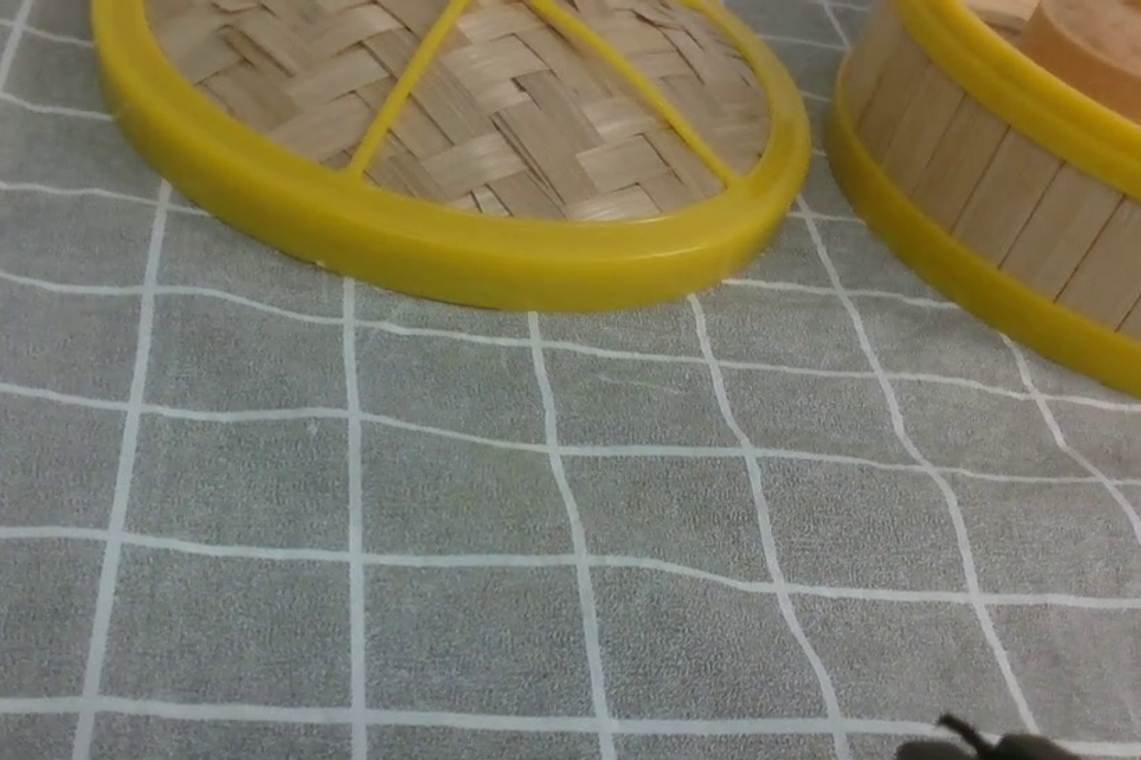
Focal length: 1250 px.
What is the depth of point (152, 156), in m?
0.328
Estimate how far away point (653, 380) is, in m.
0.313
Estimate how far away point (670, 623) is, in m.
0.259
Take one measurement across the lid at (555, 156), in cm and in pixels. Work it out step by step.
True size ≈ 19.5 cm
Opposite edges: (143, 156), (809, 156)
Apparent size = 809 - 143 = 666 px
